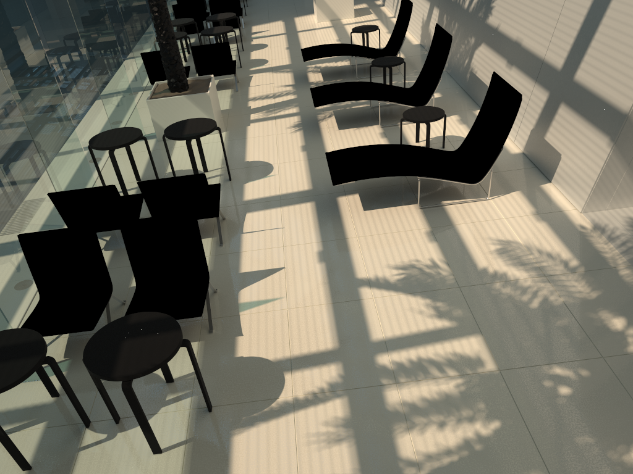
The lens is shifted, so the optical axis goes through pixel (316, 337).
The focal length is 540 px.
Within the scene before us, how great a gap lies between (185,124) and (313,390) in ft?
14.8

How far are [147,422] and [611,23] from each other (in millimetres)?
5918

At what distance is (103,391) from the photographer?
401 centimetres

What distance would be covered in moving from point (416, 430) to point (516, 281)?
206 cm

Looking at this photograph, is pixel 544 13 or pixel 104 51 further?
pixel 104 51

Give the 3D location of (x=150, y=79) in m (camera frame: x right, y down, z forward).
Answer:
(-3.17, -4.91, 10.28)

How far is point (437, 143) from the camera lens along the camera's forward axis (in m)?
7.67

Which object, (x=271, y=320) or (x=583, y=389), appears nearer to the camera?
(x=583, y=389)

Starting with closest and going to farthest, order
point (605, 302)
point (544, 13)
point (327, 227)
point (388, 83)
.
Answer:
point (605, 302), point (327, 227), point (544, 13), point (388, 83)

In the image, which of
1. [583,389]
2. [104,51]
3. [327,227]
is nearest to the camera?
[583,389]

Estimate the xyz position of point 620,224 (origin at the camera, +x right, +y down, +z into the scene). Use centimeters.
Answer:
(319, -118, 564)

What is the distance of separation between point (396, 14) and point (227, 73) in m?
6.04

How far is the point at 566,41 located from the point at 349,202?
10.2 ft

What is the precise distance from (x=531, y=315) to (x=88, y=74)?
7.32m

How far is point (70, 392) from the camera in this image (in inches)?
157

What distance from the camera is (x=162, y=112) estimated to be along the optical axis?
8.53 meters

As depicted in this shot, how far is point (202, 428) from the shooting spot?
13.5 feet

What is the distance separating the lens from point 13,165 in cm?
562

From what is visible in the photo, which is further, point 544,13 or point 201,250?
point 544,13

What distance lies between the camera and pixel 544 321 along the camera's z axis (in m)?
4.64

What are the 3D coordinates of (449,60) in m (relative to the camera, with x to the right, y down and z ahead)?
(2.46, -5.13, 9.99)

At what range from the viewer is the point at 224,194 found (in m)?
7.11

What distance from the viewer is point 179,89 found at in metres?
8.68
